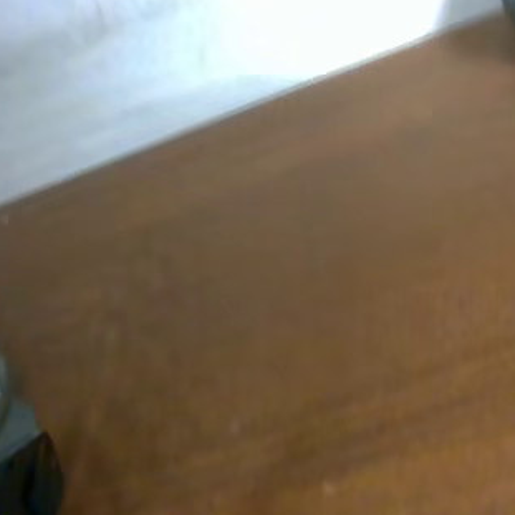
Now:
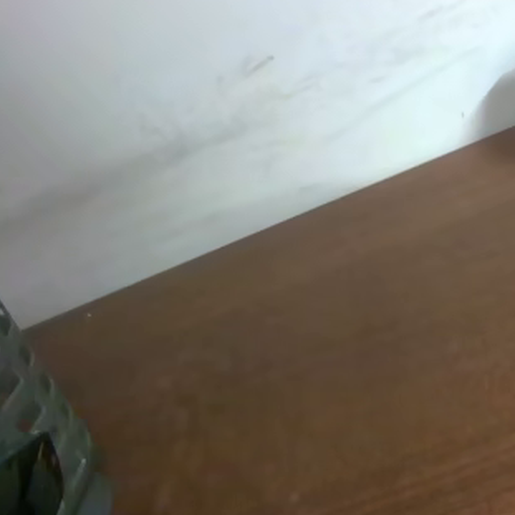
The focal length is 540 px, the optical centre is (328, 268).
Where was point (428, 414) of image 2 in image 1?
[377, 340]
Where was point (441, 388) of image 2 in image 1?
[392, 311]
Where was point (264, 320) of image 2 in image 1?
[200, 229]
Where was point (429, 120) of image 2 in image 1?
[388, 4]
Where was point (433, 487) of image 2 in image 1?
[381, 419]
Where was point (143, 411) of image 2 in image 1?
[67, 328]
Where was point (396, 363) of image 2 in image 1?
[345, 282]
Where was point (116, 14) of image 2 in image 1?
out of view
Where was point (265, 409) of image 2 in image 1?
[202, 330]
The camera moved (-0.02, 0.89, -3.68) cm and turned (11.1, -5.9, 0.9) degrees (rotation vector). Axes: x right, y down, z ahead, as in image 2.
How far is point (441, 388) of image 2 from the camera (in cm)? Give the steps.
Match in image 1: (392, 311)
Lens distortion: small
Without the rotation = (392, 311) rotated by (-11.1, 5.9, -0.9) degrees = (454, 420)
Shift in y = 420 - 388 = 32 px
Pixels from centre = 420 - 268 = 152 px
Depth = (focal length * move down - pixels from centre * move ahead) / shift = (540 * 0.89 - 152 * (-3.68)) / 32 = (480.6 - (-559.36)) / 32 = 1039.96 / 32 = 32.5 cm
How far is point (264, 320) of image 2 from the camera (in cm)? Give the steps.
Match in image 1: (200, 229)
Lens distortion: small
Without the rotation = (200, 229) rotated by (-11.1, 5.9, -0.9) degrees = (257, 335)
Shift in y = 335 - 320 = 15 px
Pixels from centre = 335 - 268 = 67 px
Depth = (focal length * move down - pixels from centre * move ahead) / shift = (540 * 0.89 - 67 * (-3.68)) / 15 = (480.6 - (-246.56)) / 15 = 727.16 / 15 = 48.5 cm
